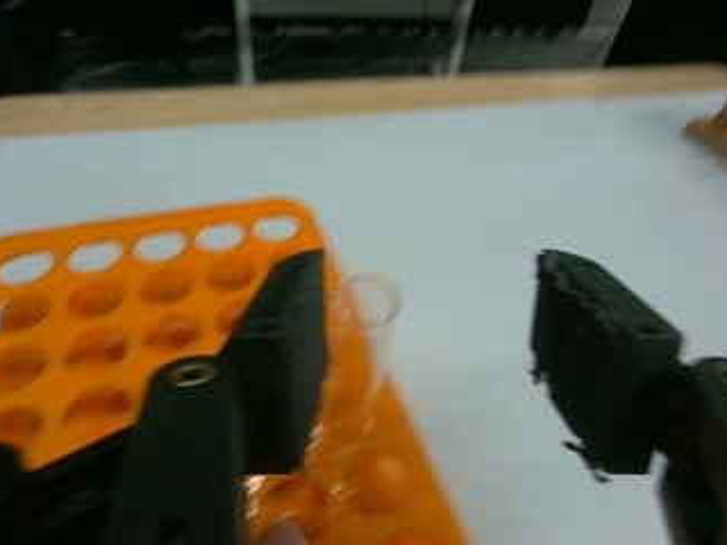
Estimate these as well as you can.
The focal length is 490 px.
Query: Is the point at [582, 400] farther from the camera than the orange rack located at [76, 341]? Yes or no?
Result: No
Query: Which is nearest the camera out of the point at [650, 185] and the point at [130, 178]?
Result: The point at [130, 178]
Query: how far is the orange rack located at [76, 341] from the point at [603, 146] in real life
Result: Approximately 0.383 meters
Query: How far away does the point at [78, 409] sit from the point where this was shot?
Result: Approximately 0.145 meters
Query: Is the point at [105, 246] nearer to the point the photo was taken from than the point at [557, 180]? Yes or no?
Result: Yes
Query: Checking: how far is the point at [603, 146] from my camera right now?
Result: Approximately 0.386 meters
